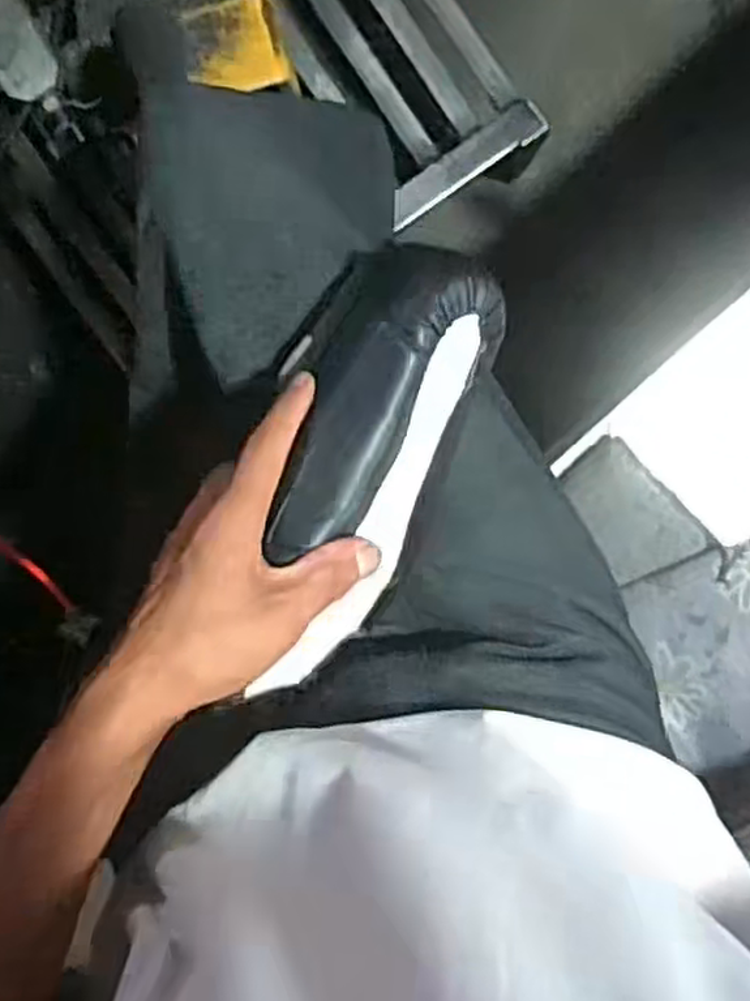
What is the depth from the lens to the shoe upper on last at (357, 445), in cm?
46.4
